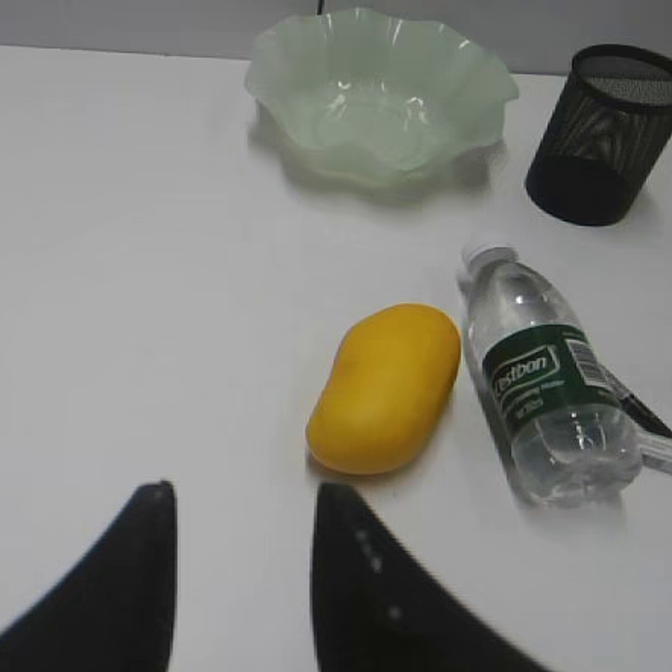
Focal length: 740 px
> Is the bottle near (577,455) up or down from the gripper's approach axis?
down
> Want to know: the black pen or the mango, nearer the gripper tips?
the mango
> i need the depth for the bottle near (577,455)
36.6 centimeters
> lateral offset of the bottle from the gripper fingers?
16.6 centimeters right
